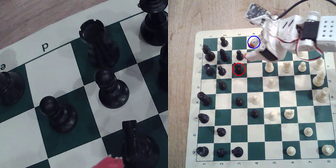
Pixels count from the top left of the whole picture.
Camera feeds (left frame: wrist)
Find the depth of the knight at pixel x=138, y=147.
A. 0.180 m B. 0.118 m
A
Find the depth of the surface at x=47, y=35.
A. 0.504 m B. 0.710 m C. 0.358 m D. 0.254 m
D
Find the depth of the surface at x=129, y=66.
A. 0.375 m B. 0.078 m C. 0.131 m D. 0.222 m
D
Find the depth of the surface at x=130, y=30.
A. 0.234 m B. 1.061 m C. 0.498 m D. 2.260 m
A
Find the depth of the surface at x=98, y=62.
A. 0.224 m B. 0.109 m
A
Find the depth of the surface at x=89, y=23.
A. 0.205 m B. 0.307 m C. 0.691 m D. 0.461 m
A
